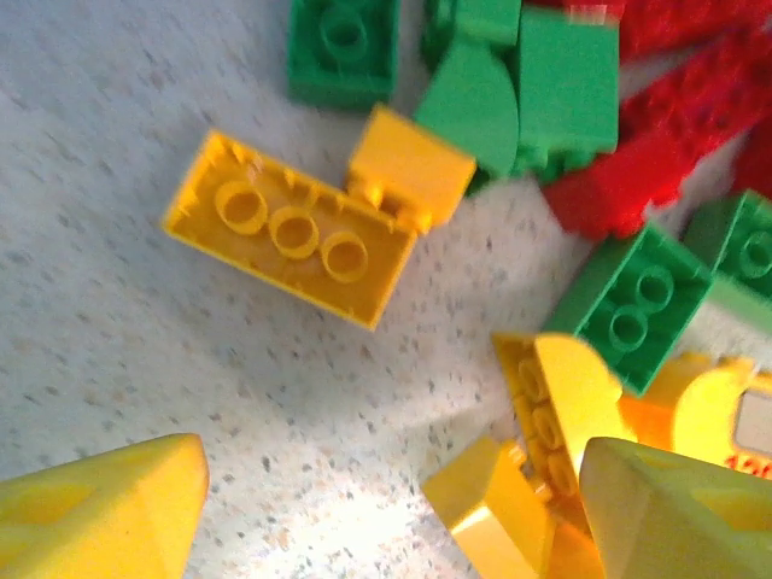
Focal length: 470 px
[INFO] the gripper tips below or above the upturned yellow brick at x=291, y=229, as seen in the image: below
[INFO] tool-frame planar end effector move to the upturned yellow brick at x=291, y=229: 29 mm to the left, then 27 mm up
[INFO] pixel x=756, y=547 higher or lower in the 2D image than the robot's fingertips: lower
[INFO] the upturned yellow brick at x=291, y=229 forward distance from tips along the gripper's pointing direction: 59 mm
